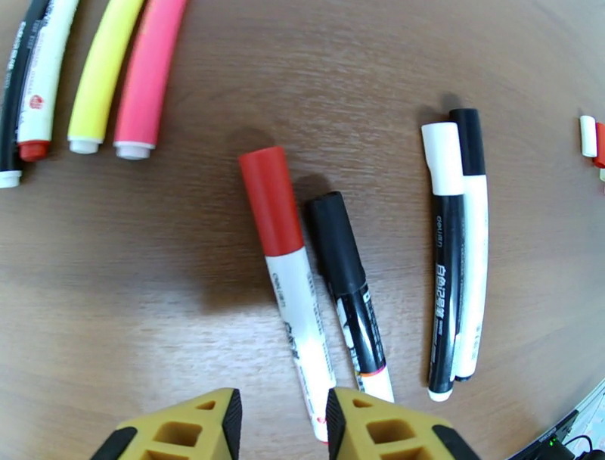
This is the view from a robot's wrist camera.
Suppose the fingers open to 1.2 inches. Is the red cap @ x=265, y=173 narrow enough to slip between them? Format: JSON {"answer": true}
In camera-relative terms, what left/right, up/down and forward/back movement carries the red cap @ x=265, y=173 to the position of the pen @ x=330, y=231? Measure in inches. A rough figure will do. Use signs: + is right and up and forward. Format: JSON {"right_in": 1, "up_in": -1, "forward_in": 0}
